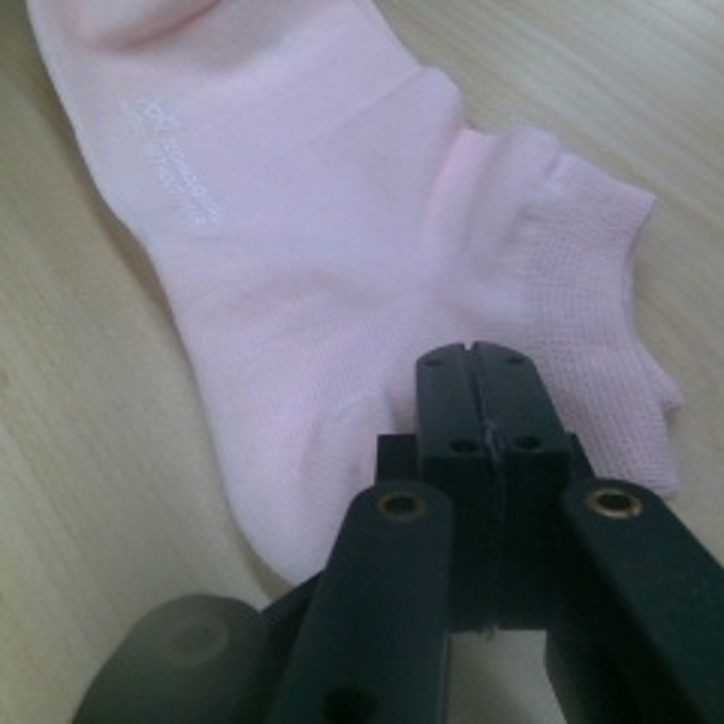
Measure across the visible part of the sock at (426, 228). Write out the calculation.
Actual size ~ 8.7 cm
Edge pixels: (167, 290), (616, 184)
Apparent size = sqrt((616 - 167)**2 + (290 - 184)**2) = 461 px
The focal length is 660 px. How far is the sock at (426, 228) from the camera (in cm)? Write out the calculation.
Distance from the camera = focal length * actual size / apparent size = 660 * 8.7 / 461 = 12.5 cm
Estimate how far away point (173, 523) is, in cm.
10.5
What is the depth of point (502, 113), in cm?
16.9
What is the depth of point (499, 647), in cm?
9.6
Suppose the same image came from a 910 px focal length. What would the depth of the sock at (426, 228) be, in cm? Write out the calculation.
Distance from the camera = focal length * actual size / apparent size = 910 * 8.7 / 461 = 17.2 cm
